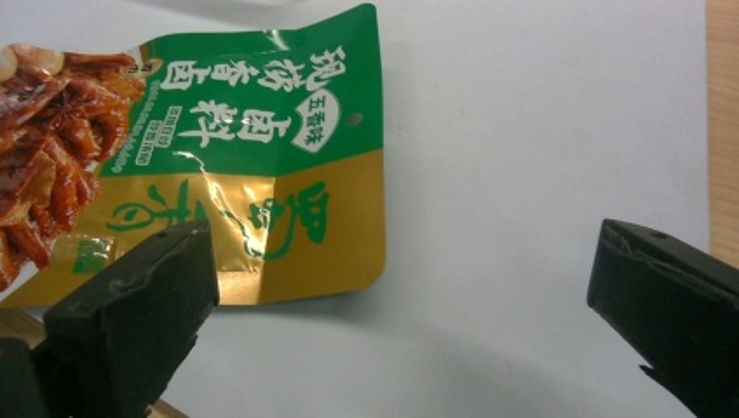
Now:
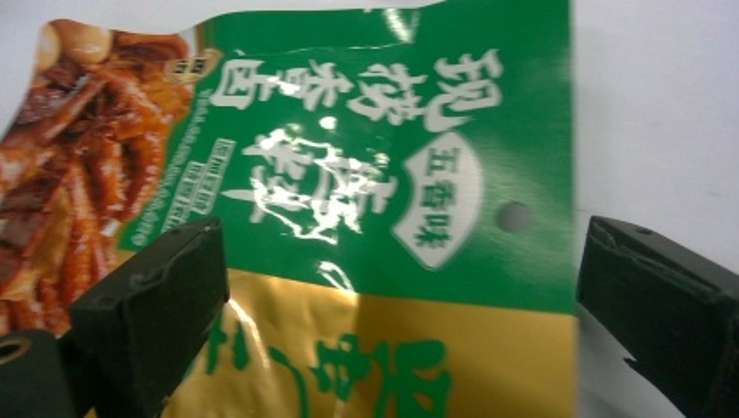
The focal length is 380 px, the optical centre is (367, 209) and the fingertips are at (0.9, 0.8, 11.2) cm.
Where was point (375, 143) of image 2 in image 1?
[277, 100]
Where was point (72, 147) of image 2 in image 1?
[45, 125]
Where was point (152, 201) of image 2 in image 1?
[124, 146]
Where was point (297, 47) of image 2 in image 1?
[218, 54]
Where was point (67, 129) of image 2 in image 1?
[36, 116]
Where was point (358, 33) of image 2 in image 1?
[260, 45]
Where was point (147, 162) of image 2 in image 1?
[115, 126]
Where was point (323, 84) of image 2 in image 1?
[240, 71]
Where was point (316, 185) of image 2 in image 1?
[241, 124]
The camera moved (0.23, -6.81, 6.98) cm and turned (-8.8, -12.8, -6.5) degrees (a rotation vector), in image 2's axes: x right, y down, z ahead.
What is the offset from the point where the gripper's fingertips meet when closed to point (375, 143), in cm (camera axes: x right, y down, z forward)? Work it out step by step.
In image 1: (277, 100)
Lens distortion: small
Corrected for the turn = (277, 100) rotated by (8.8, 12.8, 6.5) degrees = (377, 32)
Disparity in y = 32 - 143 = -111 px
Pixels from centre = 32 - 209 = -177 px
Depth = (focal length * move down - pixels from centre * move ahead) / disparity = (380 * (-6.81) - (-177) * 6.98) / (-111) = (-2587.8 - (-1235.46)) / (-111) = -1352.34 / (-111) = 12.2 cm
Right of the camera = (x - centre x) * depth / focal length = (375 - 367) * 12.2 / 380 = 0.3 cm
Down from the camera = (y - centre y) * depth / focal length = (143 - 209) * 12.2 / 380 = -2.1 cm
Offset = (right, down, depth) - fingertips = (0.3, -2.1, 12.2) - (0.9, 0.8, 11.2) = (-0.6, -2.9, 1.0) cm
If I closed now, would that point be between the fingertips? no
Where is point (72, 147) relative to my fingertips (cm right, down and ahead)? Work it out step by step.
In image 1: (45, 125)
Lens distortion: small
Corrected for the turn = (45, 125) rotated by (8.8, 12.8, 6.5) degrees = (171, 49)
Disparity in x = 171 - 72 = 99 px
Pixels from centre = 171 - 367 = -196 px
Depth = (focal length * move right - pixels from centre * move ahead) / disparity = (380 * 0.23 - (-196) * 6.98) / 99 = (87.4 - (-1368.08)) / 99 = 1455.48 / 99 = 14.7 cm
Right of the camera: about -11.6 cm
Down from the camera: about -2.5 cm
Offset = (right, down, depth) - fingertips = (-11.6, -2.5, 14.7) - (0.9, 0.8, 11.2) = (-12.5, -3.3, 3.5) cm
If I closed now, would that point be between the fingertips? no
